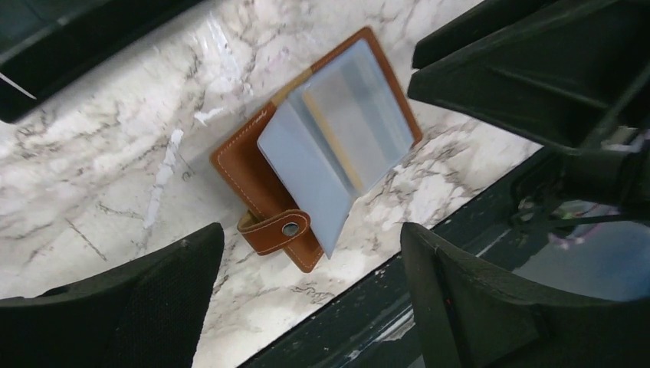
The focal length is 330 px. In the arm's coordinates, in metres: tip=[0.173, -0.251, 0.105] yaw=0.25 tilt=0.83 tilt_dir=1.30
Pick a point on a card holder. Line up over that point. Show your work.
Card holder: at (274, 229)
Going straight down, the gripper lands at: (282, 211)
Error right in the picture ≈ -0.004 m
Error up in the picture ≈ -0.010 m
Picture right, in the arm's axes = (cos(yaw), sin(yaw)) = (cos(0.25), sin(0.25)) = (0.969, 0.247)
Picture up, in the arm's axes = (-sin(yaw), cos(yaw)) = (-0.247, 0.969)
Move = error right * picture right + error up * picture up = -0.004 * (0.969, 0.247) + (-0.010) * (-0.247, 0.969) = (-0.001, -0.011) m
Target = tip + move = (0.173, -0.251) + (-0.001, -0.011) = (0.172, -0.262) m
Length of the move = sqrt((-0.001)^2 + (-0.011)^2) = 0.011 m
Lined up to begin with (within 0.02 m)? 0.011 < 0.02, so yes
